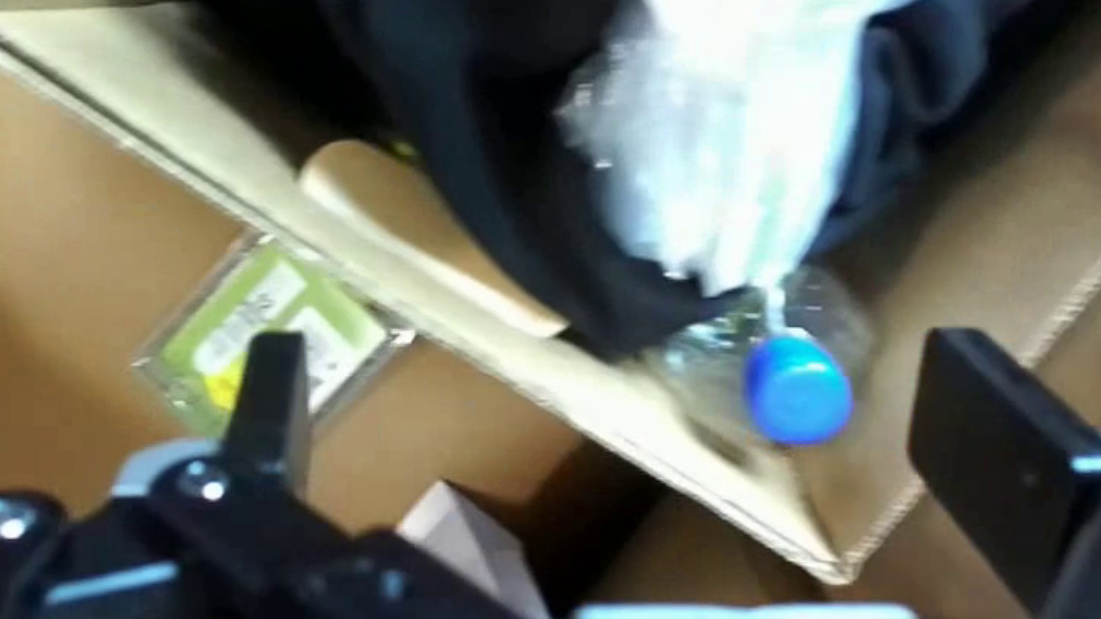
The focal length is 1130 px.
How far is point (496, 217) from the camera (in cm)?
34.0
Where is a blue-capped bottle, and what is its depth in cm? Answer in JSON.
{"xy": [797, 386], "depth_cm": 34.8}
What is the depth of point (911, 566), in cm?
35.1
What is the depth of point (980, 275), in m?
0.354
